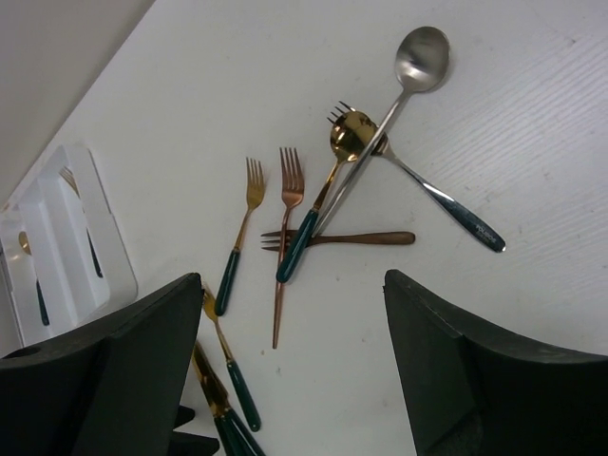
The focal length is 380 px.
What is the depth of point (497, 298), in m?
0.30
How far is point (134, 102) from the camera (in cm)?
53.5
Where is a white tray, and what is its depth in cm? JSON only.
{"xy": [45, 208], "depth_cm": 66.1}
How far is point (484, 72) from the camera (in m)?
0.30
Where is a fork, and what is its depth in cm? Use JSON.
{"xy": [256, 187], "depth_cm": 42.0}
